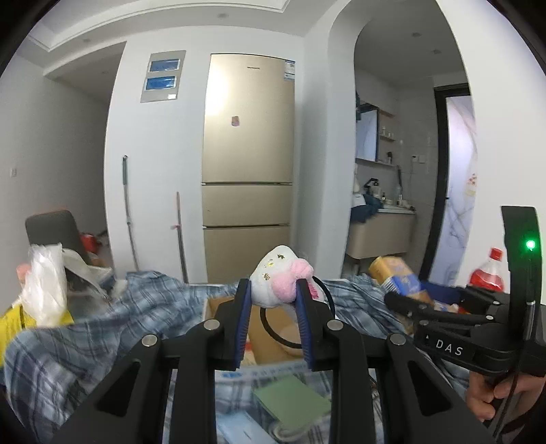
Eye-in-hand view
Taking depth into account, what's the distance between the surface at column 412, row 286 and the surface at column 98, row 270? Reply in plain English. Going straight from the surface at column 412, row 286 to the surface at column 98, row 270 covers 0.68 metres.
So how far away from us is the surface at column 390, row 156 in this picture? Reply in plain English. The camera depth at the surface at column 390, row 156 is 1.91 metres.
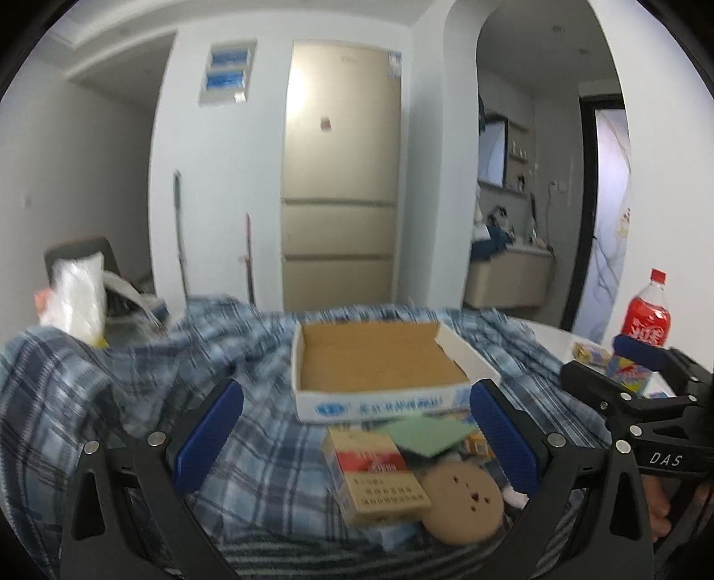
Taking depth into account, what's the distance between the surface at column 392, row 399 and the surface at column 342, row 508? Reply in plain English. Going straight from the surface at column 392, row 399 to the surface at column 342, row 508 covers 0.14 metres.
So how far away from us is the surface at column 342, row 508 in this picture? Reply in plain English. The camera depth at the surface at column 342, row 508 is 0.15 metres.
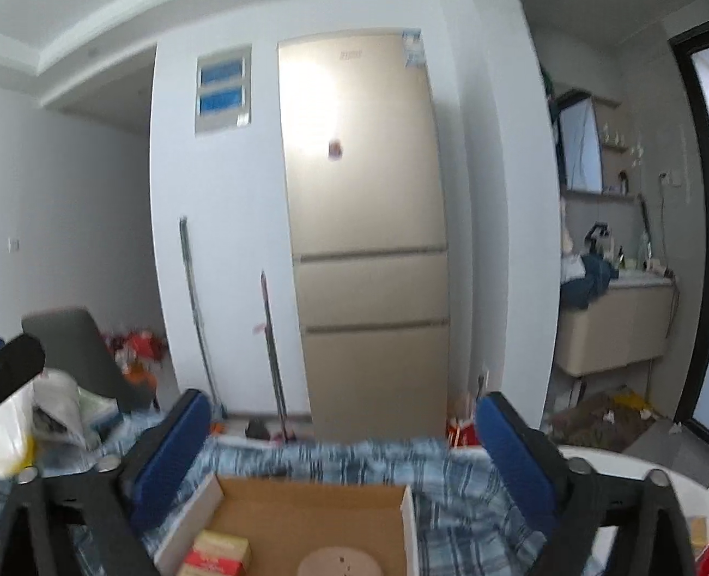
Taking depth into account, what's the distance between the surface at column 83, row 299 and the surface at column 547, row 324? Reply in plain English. Going straight from the surface at column 83, row 299 to the surface at column 547, row 324 covers 3.29 metres.
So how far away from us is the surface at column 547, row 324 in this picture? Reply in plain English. The camera depth at the surface at column 547, row 324 is 1.19 metres.
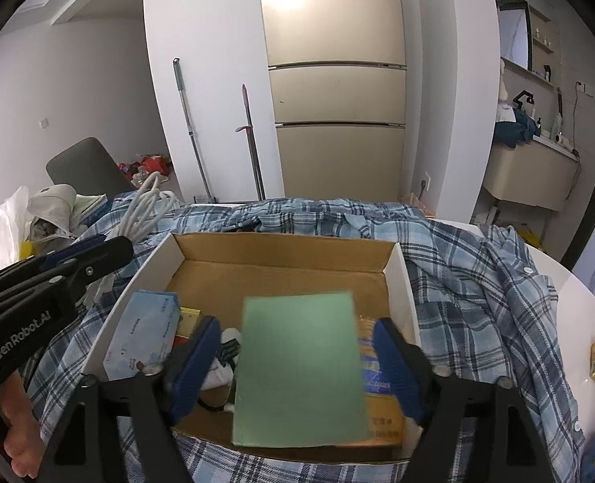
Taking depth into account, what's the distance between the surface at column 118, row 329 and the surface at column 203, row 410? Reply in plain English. Going straight from the surface at column 118, row 329 to the surface at column 203, row 410 covers 0.09 metres.
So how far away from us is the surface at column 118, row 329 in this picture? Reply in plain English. The camera depth at the surface at column 118, row 329 is 0.14 metres.
